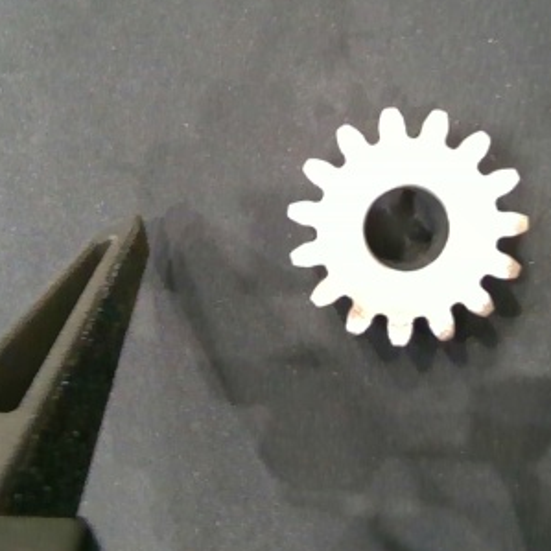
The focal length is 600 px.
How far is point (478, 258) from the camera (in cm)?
10.9
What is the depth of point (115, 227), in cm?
12.2
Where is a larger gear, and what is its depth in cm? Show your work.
Location: (406, 161)
Opposite edges: (317, 233), (523, 217)
Size in pixels = sqrt((523 - 317)^2 + (233 - 217)^2) = 207 px
Physical size: about 3.8 cm
Distance from the camera = focal length * physical size / size in pixels = 600 * 3.8 / 207 = 11.0 cm
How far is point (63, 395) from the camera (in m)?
0.083
